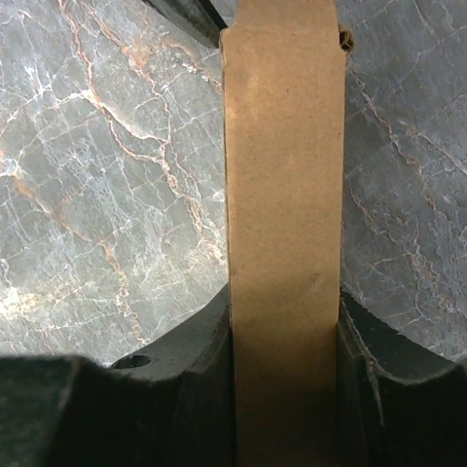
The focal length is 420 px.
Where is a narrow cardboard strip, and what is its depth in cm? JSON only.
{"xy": [284, 62], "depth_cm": 8.2}
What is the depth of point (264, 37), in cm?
8.0
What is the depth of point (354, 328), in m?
0.094
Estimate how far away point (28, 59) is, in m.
0.174
